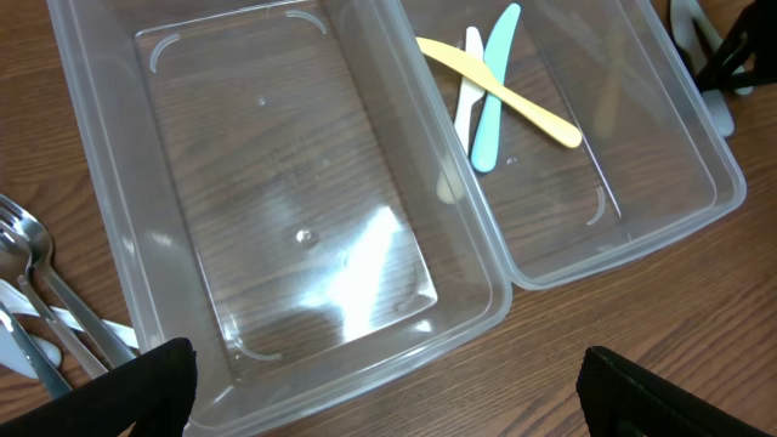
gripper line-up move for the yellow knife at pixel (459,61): Right: 6 cm; up: 5 cm
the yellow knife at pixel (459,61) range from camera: 35 cm
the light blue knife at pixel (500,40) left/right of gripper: Right
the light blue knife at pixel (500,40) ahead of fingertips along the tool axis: 33 cm
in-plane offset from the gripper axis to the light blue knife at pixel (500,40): Right: 10 cm; up: 6 cm
